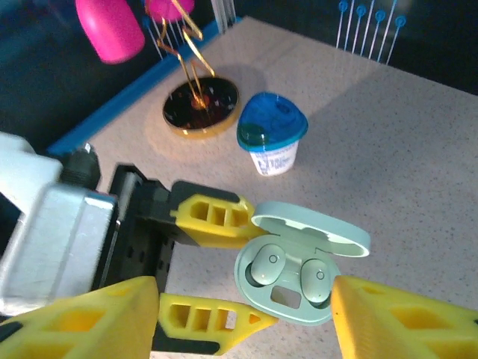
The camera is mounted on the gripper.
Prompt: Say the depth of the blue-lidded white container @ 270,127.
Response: Roughly 15.8 inches

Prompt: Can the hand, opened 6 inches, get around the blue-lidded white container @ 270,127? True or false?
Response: True

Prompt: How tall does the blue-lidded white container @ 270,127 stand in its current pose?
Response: Roughly 4.3 inches

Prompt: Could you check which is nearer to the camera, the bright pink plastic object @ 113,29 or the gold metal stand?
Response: The bright pink plastic object

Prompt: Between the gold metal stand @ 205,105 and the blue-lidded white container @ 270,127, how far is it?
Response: Roughly 8.1 inches

